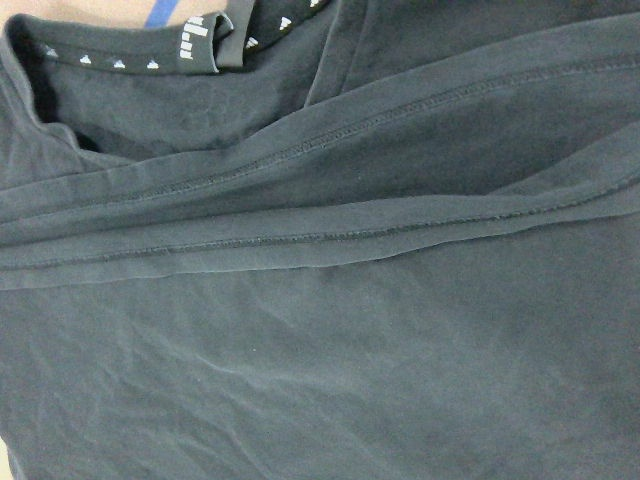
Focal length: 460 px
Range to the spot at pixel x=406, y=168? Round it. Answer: Its depth is about 0.23 m.
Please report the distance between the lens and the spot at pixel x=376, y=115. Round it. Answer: That's 0.22 m.
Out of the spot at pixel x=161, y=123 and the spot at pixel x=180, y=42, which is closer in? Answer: The spot at pixel x=180, y=42, I think.
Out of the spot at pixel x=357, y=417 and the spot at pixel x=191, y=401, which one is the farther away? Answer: the spot at pixel x=191, y=401
